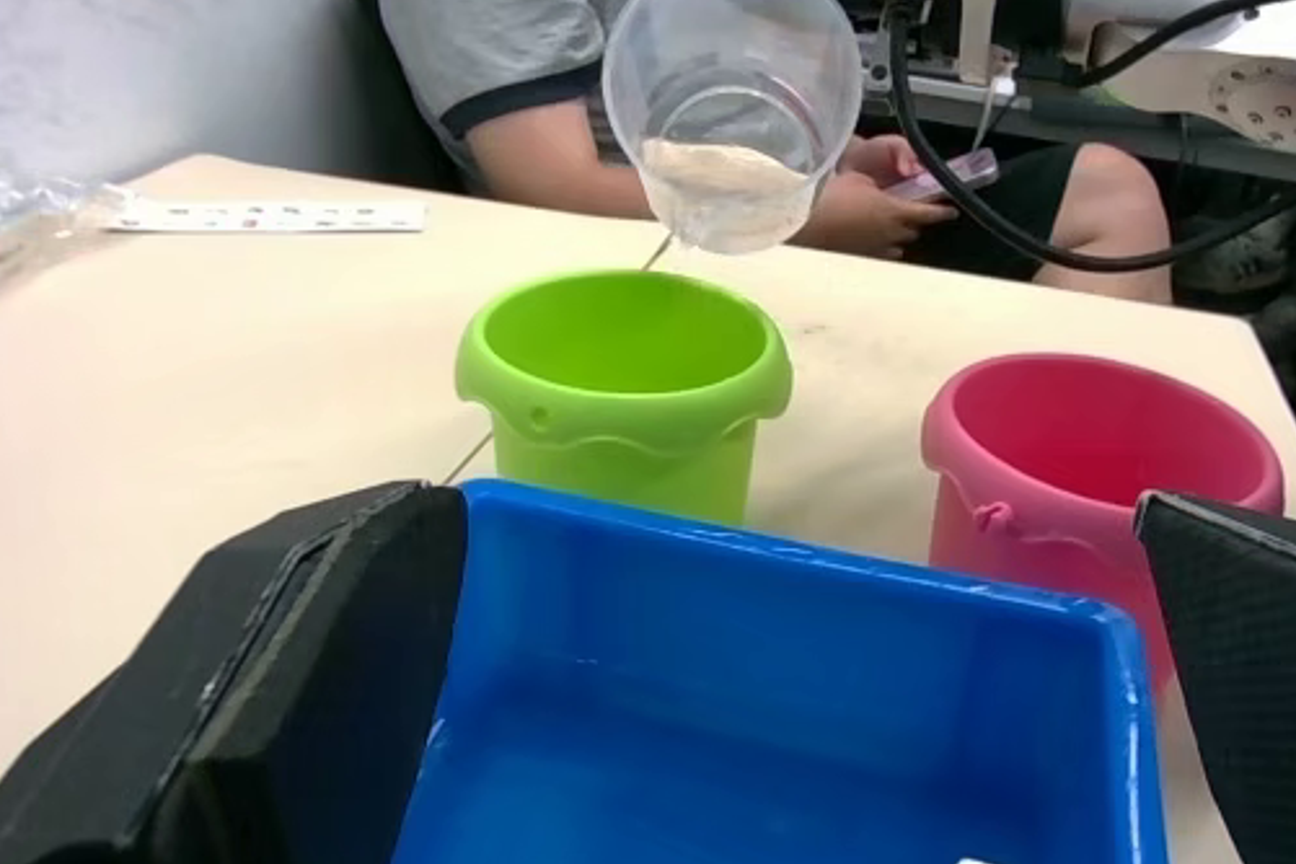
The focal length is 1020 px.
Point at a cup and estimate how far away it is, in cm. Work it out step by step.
Position in the image: (735, 68)
Opposite edges: (627, 151), (855, 41)
Size in pixels = √((855 - 627)² + (151 - 41)²) = 253 px
Physical size ≈ 9.5 cm
Distance = focal length × physical size / size in pixels = 1020 × 9.5 / 253 = 38.3 cm
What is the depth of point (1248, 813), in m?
0.08
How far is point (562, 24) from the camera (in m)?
0.87
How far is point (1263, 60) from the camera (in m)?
0.33
